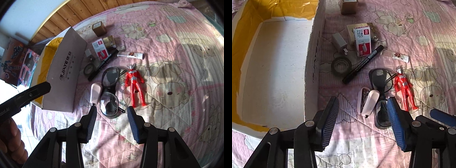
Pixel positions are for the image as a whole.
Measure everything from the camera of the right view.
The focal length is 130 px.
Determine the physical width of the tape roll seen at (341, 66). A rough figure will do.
roughly 0.05 meters
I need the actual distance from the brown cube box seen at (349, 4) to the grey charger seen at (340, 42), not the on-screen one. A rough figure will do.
roughly 0.13 meters
